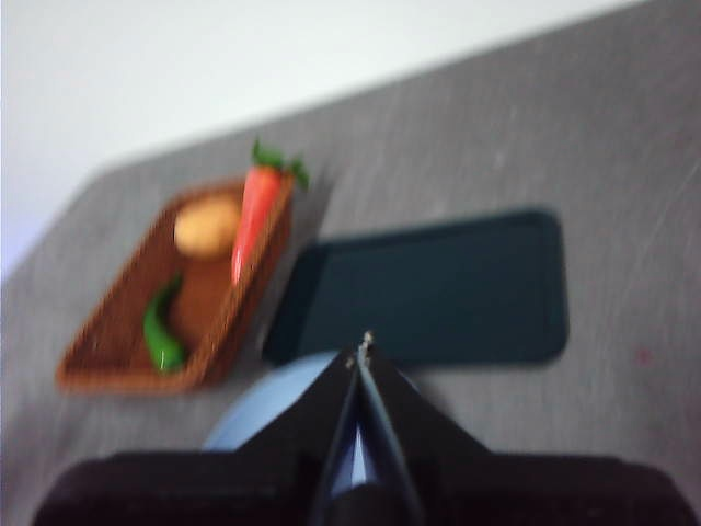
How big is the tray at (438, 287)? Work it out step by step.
Actual size ≈ 26.9 cm
Edge pixels: (283, 293), (566, 286)
Size in pixels = √((566 − 283)² + (293 − 286)²) = 283 px
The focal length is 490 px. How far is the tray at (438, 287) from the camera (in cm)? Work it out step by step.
Depth = focal length × actual size ÷ size in pixels = 490 × 26.9 ÷ 283 = 46.6 cm
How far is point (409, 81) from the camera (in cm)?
71.1
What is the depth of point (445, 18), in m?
0.664
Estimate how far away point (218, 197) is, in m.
0.590
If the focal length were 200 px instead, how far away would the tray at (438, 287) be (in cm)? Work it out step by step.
Depth = focal length × actual size ÷ size in pixels = 200 × 26.9 ÷ 283 = 19.0 cm
